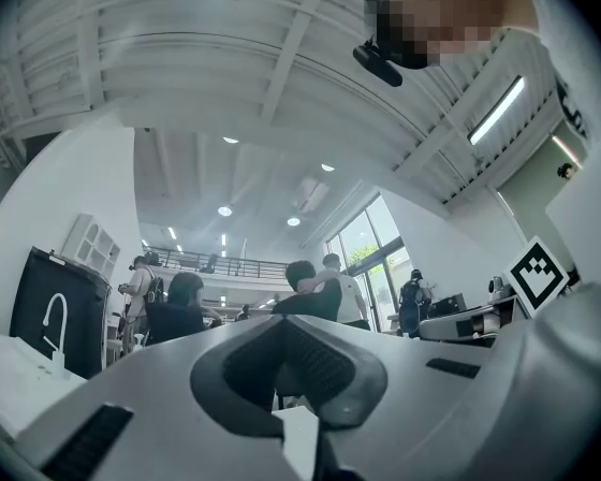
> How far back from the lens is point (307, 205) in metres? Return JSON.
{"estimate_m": 5.97}
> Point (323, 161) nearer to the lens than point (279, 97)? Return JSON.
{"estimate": false}
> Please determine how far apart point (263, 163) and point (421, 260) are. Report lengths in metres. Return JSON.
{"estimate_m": 5.08}
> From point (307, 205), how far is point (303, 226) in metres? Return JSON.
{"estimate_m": 1.28}
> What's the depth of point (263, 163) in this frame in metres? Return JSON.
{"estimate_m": 4.71}
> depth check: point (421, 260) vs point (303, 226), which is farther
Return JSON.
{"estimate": "point (303, 226)"}
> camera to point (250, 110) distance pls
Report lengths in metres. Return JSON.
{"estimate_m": 1.14}
